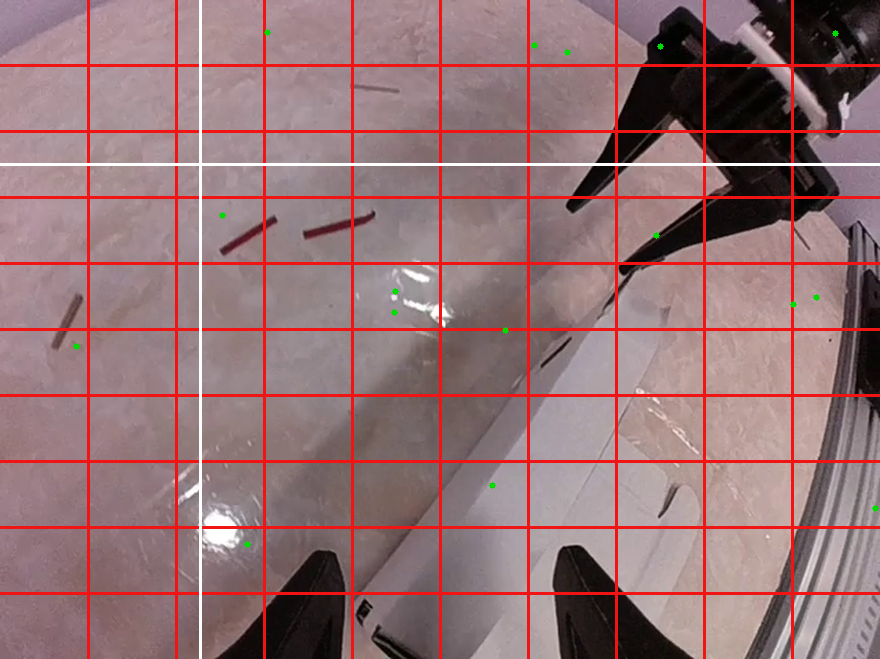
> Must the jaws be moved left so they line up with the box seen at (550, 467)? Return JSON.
{"value": false}
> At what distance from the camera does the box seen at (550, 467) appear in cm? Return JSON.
{"value_cm": 13.4}
